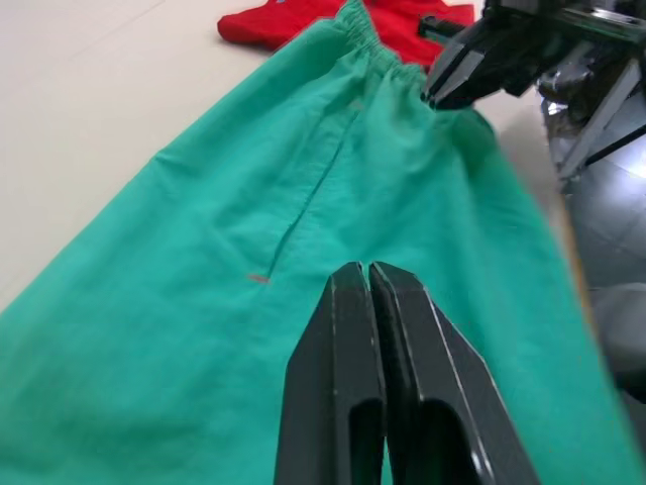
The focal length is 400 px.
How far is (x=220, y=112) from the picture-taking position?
0.237 meters

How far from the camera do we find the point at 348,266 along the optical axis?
0.306 feet

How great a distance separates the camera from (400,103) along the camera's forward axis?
280mm

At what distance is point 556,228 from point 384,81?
0.155 m

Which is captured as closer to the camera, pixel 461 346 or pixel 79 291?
pixel 461 346

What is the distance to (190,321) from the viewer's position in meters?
0.161

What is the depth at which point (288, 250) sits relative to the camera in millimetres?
198

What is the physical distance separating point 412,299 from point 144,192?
16.9cm

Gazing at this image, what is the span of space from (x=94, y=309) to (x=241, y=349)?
0.203ft

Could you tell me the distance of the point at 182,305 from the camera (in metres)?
0.166

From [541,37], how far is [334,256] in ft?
0.512

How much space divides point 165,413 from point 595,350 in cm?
17.7

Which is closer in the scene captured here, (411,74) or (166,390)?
(166,390)

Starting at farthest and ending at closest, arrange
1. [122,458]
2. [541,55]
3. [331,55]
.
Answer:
1. [331,55]
2. [541,55]
3. [122,458]

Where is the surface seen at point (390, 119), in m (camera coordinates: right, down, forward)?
(0.045, -0.081, 0.265)

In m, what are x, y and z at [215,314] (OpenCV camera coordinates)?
(-0.045, 0.031, 0.166)

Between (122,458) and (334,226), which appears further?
(334,226)

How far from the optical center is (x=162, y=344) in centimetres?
15.3

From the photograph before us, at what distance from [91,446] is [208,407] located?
0.130 feet

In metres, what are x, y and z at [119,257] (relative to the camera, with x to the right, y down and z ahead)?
(-0.091, 0.007, 0.177)

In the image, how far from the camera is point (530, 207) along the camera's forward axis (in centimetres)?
23.5

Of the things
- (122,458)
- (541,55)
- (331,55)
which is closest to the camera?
(122,458)

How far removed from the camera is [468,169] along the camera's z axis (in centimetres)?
24.8
